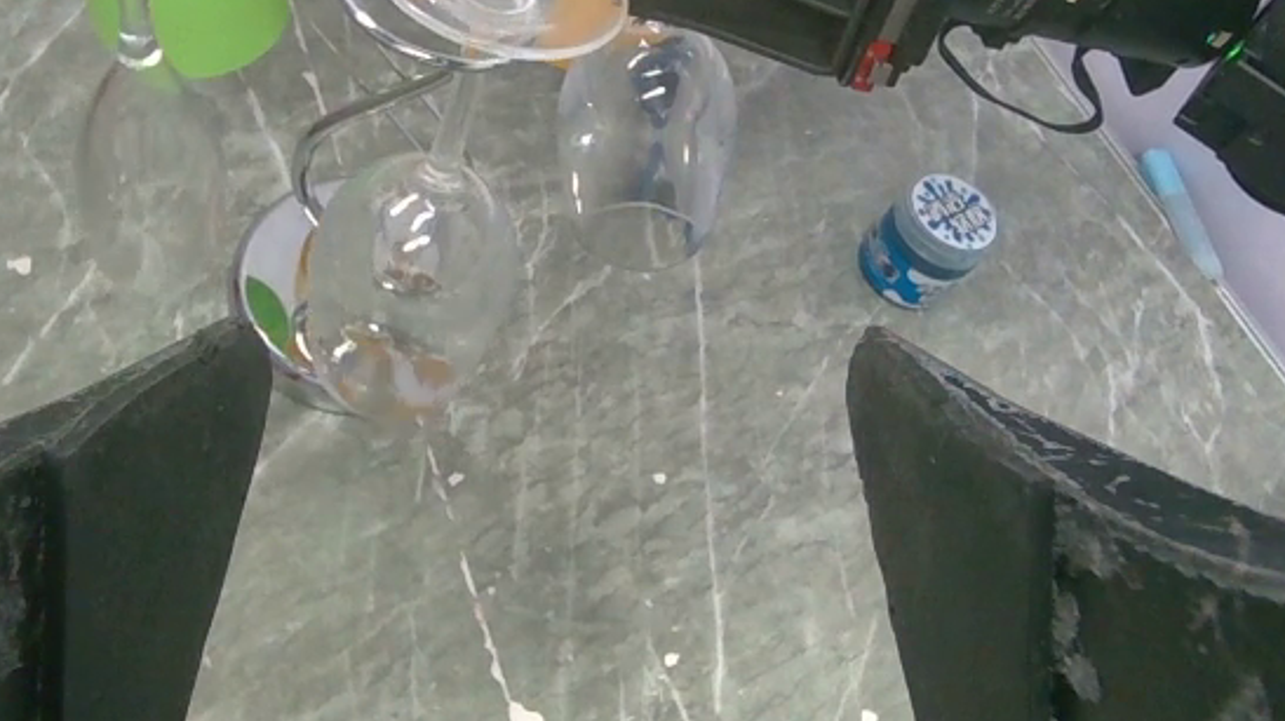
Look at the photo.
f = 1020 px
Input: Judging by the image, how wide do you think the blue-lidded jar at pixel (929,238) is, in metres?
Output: 0.061 metres
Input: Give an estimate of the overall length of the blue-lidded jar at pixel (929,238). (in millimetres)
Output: 90 millimetres
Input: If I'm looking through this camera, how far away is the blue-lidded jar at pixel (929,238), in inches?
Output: 24.4 inches
